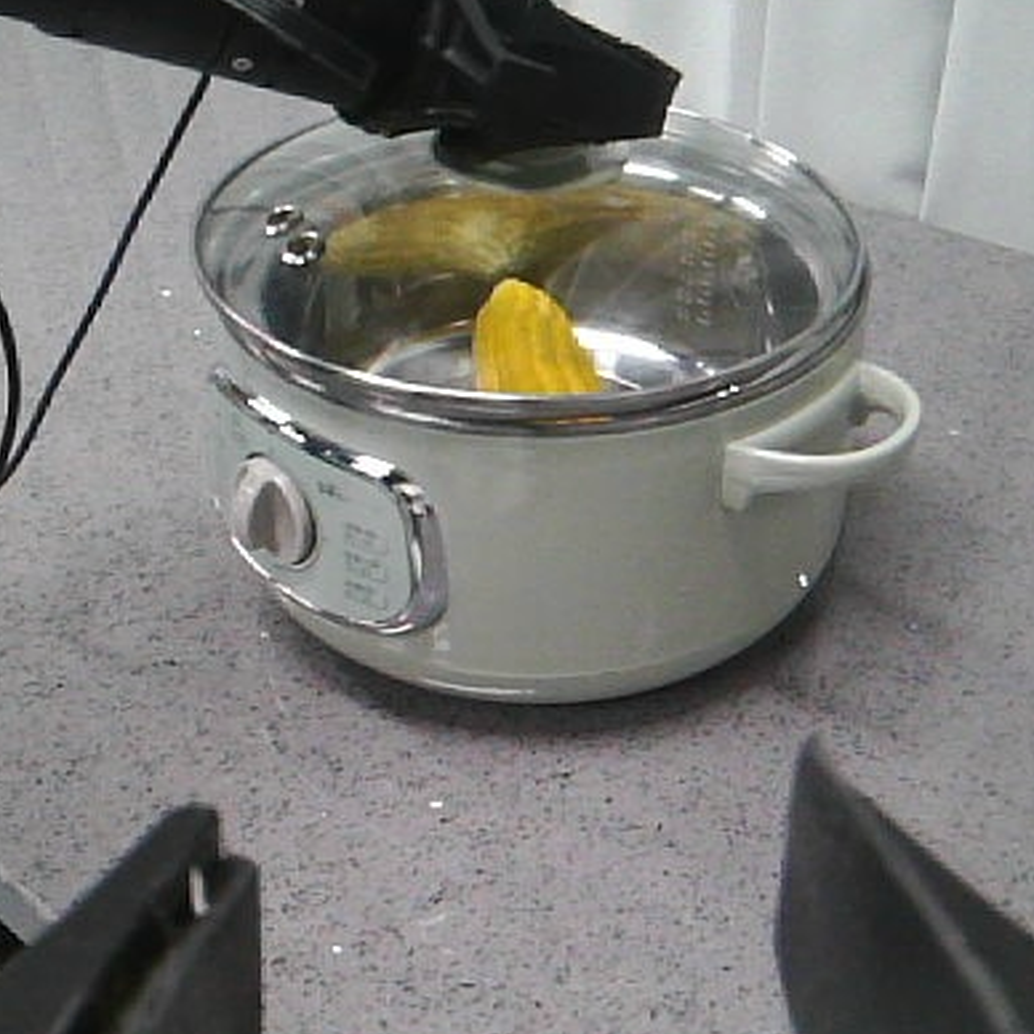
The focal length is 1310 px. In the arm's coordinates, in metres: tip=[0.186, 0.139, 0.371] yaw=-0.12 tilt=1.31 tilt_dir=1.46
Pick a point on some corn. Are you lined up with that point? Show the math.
Corn: pixel (526, 350)
Where the gripper would land if lowered vertically: below the image
Offset right in the image ~ 0.007 m
Offset up in the image ~ 0.379 m
Image right, in the arm's axes = (cos(yaw), sin(yaw)) = (cos(-0.12), sin(-0.12)) = (0.993, -0.120)
Image up, in the arm's axes = (-sin(yaw), cos(yaw)) = (0.120, 0.993)
Move = offset right * image right + offset up * image up = 0.007 * (0.993, -0.120) + 0.379 * (0.120, 0.993) = (0.052, 0.376) m
New position = tip + move = (0.186, 0.139) + (0.052, 0.376) = (0.238, 0.515) m
Length of the move = sqrt(0.052**2 + 0.376**2) = 0.380 m
Lined up (within 0.02 m)? 0.380 >= 0.02, so no
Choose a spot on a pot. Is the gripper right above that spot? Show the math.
Pot: pixel (502, 547)
Where the gripper would land if lowered vertically: below the image
Offset right in the image ~ -0.003 m
Offset up in the image ~ 0.257 m
Image right, in the arm's axes = (cos(yaw), sin(yaw)) = (cos(-0.12), sin(-0.12)) = (0.993, -0.120)
Image up, in the arm's axes = (-sin(yaw), cos(yaw)) = (0.120, 0.993)
Move = offset right * image right + offset up * image up = -0.003 * (0.993, -0.120) + 0.257 * (0.120, 0.993) = (0.028, 0.256) m
New position = tip + move = (0.186, 0.139) + (0.028, 0.256) = (0.214, 0.395) m
Length of the move = sqrt(0.028**2 + 0.256**2) = 0.258 m
Lined up (within 0.02 m)? 0.258 >= 0.02, so no
